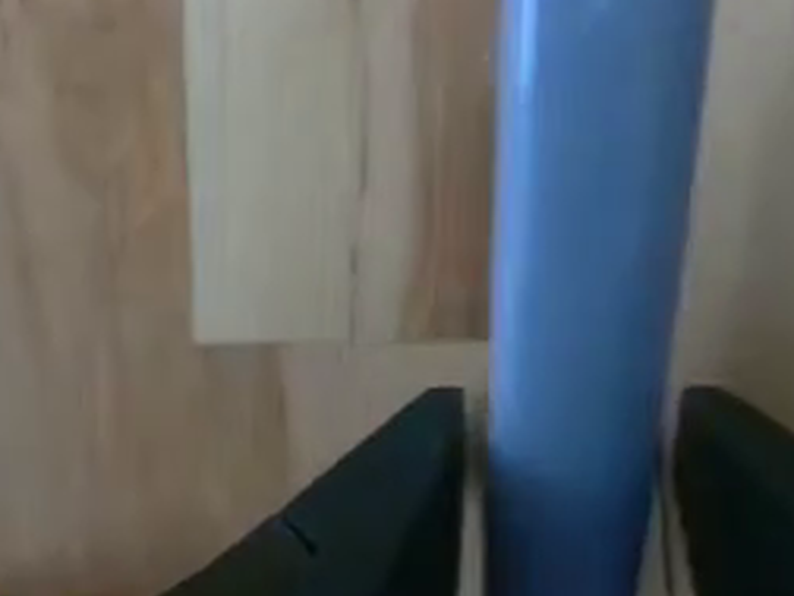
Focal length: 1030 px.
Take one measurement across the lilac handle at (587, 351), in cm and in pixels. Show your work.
Real size: about 1.5 cm
Edge pixels: (493, 345), (666, 356)
Apparent size = sqrt((666 - 493)^2 + (356 - 345)^2) = 173 px
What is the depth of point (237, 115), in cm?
10.6
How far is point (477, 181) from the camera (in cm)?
10.4
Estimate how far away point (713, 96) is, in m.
0.102
